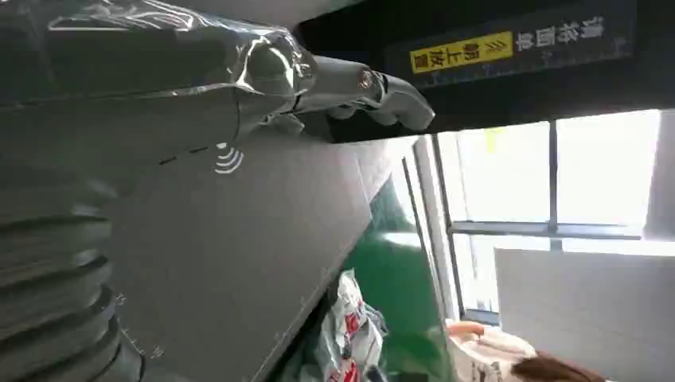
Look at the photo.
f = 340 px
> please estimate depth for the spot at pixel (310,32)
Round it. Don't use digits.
Thirty-eight centimetres
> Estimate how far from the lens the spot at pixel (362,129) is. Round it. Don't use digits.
Forty-one centimetres
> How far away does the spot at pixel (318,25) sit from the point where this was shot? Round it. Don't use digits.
Thirty-seven centimetres
